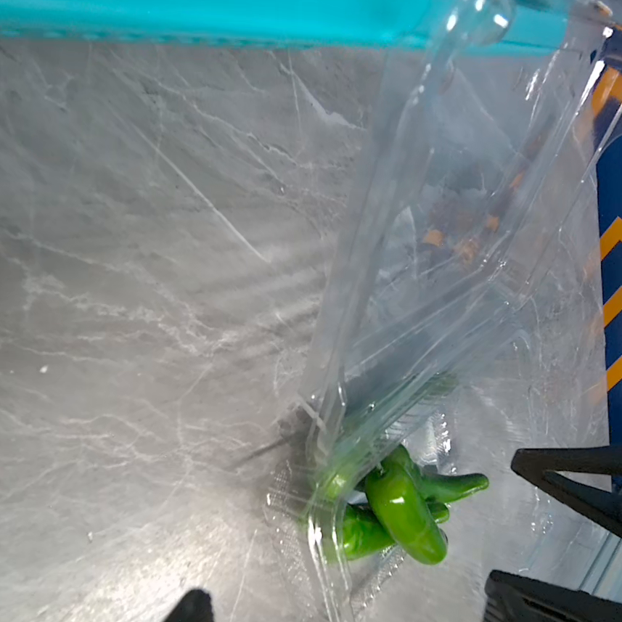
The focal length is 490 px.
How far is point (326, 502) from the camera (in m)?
0.23
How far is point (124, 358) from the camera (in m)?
0.16
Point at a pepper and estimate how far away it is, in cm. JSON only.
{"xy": [390, 488], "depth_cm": 22.8}
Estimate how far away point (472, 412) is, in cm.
33.7
